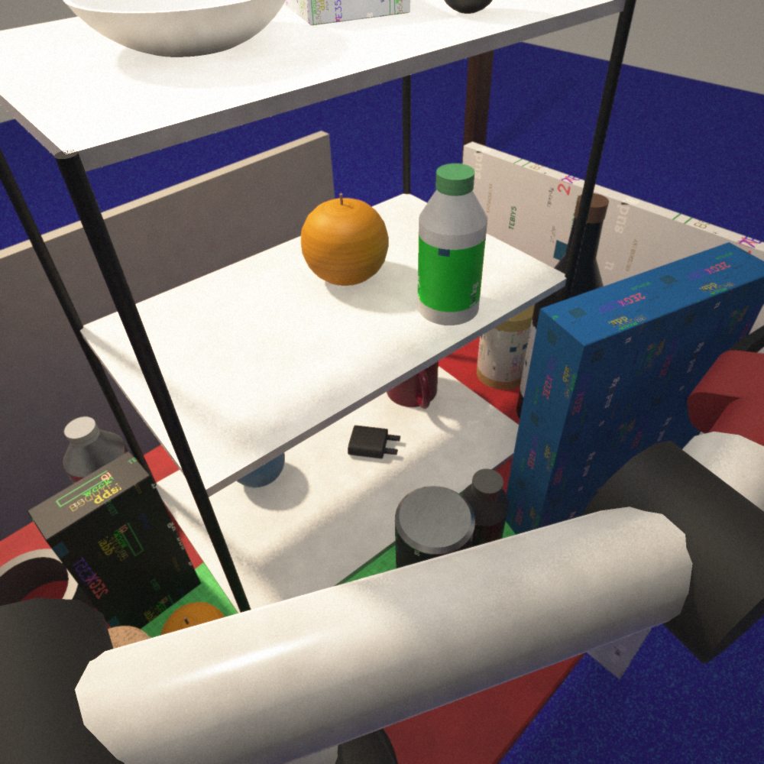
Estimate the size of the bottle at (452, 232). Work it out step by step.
True span ≈ 13.6 cm
Endpoints: (449, 325), (455, 164)
Span in the image = sqrt((455 - 449)^2 + (325 - 164)^2) = 161 px
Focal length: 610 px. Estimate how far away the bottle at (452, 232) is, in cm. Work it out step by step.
Depth = focal length * true span / span in the image = 610 * 13.6 / 161 = 51.5 cm
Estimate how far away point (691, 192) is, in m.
3.037
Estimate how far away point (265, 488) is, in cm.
71.0
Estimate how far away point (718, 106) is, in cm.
387.4
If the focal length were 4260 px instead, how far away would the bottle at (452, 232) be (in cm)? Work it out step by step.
Depth = focal length * true span / span in the image = 4260 * 13.6 / 161 = 359.9 cm
